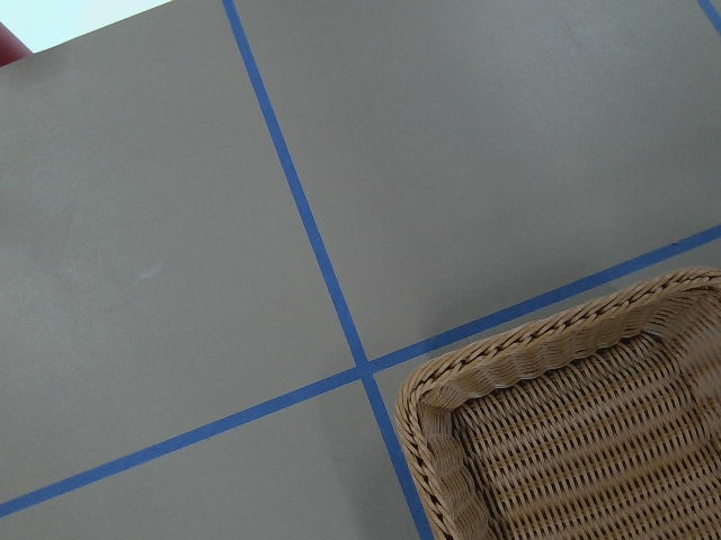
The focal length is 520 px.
In the real scene, pixel (451,285) and pixel (629,128) are separated by 21 cm, point to point.
As the crow flies, pixel (156,200) to pixel (652,98) is 44 cm.
In this image, the depth of pixel (163,493) is roughly 41 cm.
In the real scene, pixel (163,493) and pixel (509,160) are separated by 39 cm, point to point.
Pixel (652,98) has a depth from the camera of 45 cm.
Pixel (509,160) has a depth from the camera of 45 cm.
Pixel (451,285) appears at a camera distance of 43 cm.
